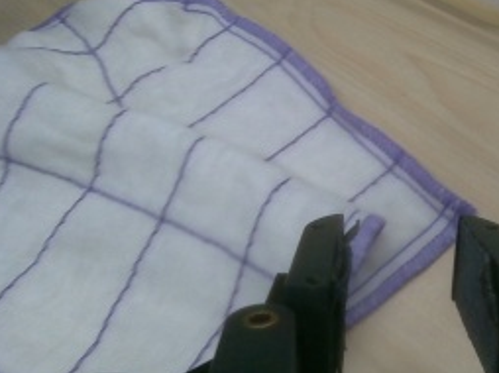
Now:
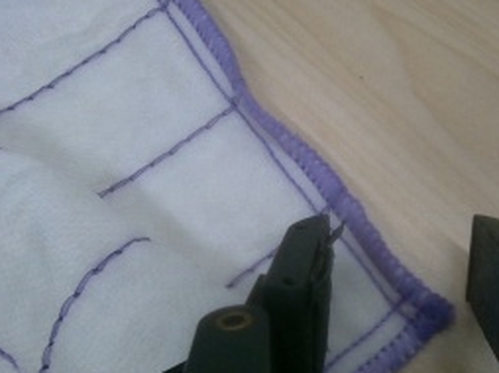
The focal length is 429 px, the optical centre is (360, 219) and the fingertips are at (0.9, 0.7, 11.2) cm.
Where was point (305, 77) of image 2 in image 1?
[371, 95]
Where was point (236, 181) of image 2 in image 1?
[336, 154]
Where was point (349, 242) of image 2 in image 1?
[408, 181]
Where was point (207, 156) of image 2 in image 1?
[316, 142]
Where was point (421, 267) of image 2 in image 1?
[455, 187]
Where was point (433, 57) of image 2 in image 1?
[447, 80]
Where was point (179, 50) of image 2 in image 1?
[292, 85]
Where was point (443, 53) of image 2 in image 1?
[453, 77]
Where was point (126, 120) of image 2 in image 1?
[264, 127]
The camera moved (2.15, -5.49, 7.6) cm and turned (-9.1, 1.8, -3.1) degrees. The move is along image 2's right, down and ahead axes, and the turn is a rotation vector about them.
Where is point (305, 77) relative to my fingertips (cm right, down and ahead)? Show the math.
Same point in image 1: (371, 95)
Lens distortion: small
Corrected for the turn = (371, 95) rotated by (9.1, -1.8, 3.1) degrees = (367, 18)
Shift in x = 367 - 305 = 62 px
Pixels from centre = 367 - 360 = 7 px
Depth = (focal length * move right - pixels from centre * move ahead) / shift = (429 * 2.15 - 7 * 7.6) / 62 = (922.35 - 53.2) / 62 = 869.15 / 62 = 14.0 cm
Right of the camera = (x - centre x) * depth / focal length = (305 - 360) * 14.0 / 429 = -1.8 cm
Down from the camera = (y - centre y) * depth / focal length = (77 - 219) * 14.0 / 429 = -4.6 cm
Offset = (right, down, depth) - fingertips = (-1.8, -4.6, 14.0) - (0.9, 0.7, 11.2) = (-2.7, -5.3, 2.8) cm
Would the fingertips close on that exact spot? no
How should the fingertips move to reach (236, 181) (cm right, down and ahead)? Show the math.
Same point in image 1: (336, 154)
Lens distortion: small
Corrected for the turn = (336, 154) rotated by (9.1, -1.8, 3.1) degrees = (327, 80)
Shift in y = 80 - 181 = -101 px
Pixels from centre = 80 - 219 = -139 px
Depth = (focal length * move down - pixels from centre * move ahead) / shift = (429 * (-5.49) - (-139) * 7.6) / (-101) = (-2355.21 - (-1056.4)) / (-101) = -1298.81 / (-101) = 12.9 cm
Right of the camera = (x - centre x) * depth / focal length = (236 - 360) * 12.9 / 429 = -3.7 cm
Down from the camera = (y - centre y) * depth / focal length = (181 - 219) * 12.9 / 429 = -1.1 cm
Offset = (right, down, depth) - fingertips = (-3.7, -1.1, 12.9) - (0.9, 0.7, 11.2) = (-4.6, -1.8, 1.7) cm
Would the fingertips close on that exact spot? no
